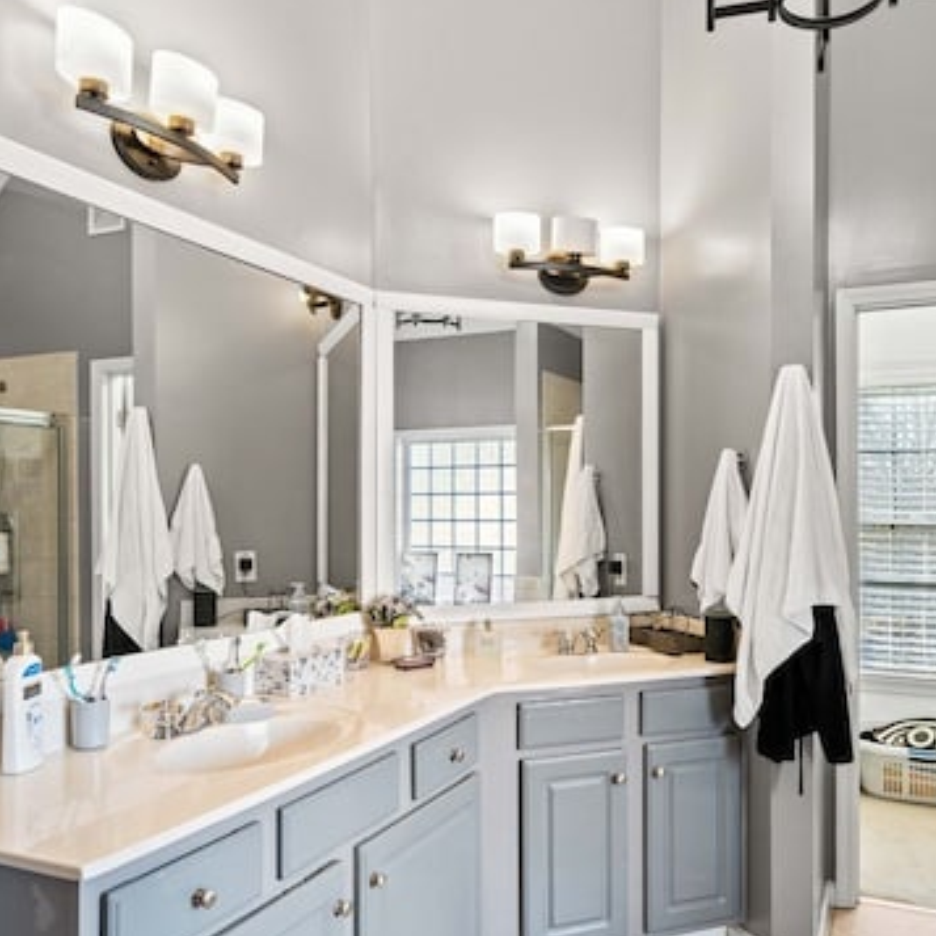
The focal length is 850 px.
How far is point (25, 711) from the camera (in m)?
1.66
